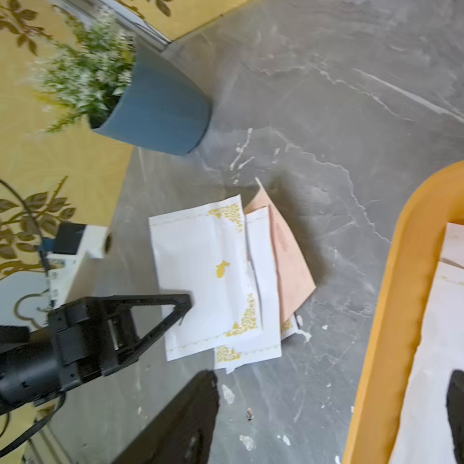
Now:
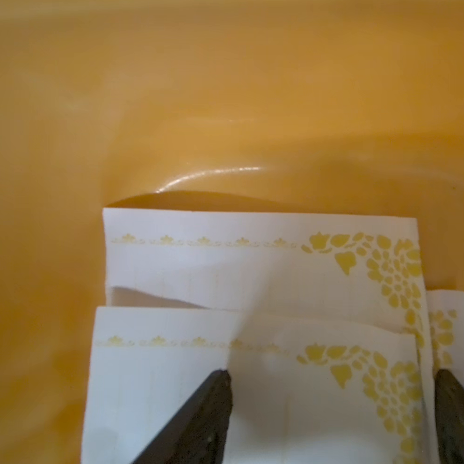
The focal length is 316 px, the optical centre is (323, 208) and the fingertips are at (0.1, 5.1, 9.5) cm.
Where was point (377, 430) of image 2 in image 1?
out of view
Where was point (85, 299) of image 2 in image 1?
[434, 256]
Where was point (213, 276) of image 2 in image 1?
out of view
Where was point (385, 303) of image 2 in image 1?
out of view
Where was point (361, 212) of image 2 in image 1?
out of view
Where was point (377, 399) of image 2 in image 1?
out of view
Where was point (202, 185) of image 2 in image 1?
out of view
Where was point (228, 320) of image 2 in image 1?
out of view
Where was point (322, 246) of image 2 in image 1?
out of view
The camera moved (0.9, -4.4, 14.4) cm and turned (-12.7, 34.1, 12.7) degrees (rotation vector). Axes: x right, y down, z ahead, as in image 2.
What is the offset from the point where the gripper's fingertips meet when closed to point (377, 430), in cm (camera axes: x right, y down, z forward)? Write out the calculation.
Match in image 1: out of view, so can't triangulate
Depth by eye: about 9.3 cm
Right of the camera: about 1.6 cm
Down from the camera: about 6.1 cm
From the fingertips = (right, down, depth) - fingertips = (1.6, 6.1, 9.3) - (0.1, 5.1, 9.5) = (1.5, 1.0, -0.2) cm
Between the fingers? yes
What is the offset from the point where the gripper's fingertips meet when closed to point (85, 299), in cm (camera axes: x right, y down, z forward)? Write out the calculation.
Match in image 1: (434, 256)
Lens distortion: small
With the camera's turn undone = (434, 256) rotated by (12.7, -34.1, -12.7) degrees = (240, 180)
Disparity in x = 240 - 85 = 155 px
Pixels from centre = 240 - 323 = -83 px
Depth = (focal length * move right - pixels from centre * move ahead) / disparity = (316 * 0.9 - (-83) * 14.4) / 155 = (284.4 - (-1195.2)) / 155 = 1479.6 / 155 = 9.5 cm
Right of the camera = (x - centre x) * depth / focal length = (85 - 323) * 9.5 / 316 = -7.2 cm
Down from the camera = (y - centre y) * depth / focal length = (299 - 208) * 9.5 / 316 = 2.7 cm
From the fingertips = (right, down, depth) - fingertips = (-7.2, 2.7, 9.5) - (0.1, 5.1, 9.5) = (-7.3, -2.4, 0.0) cm
Between the fingers? no
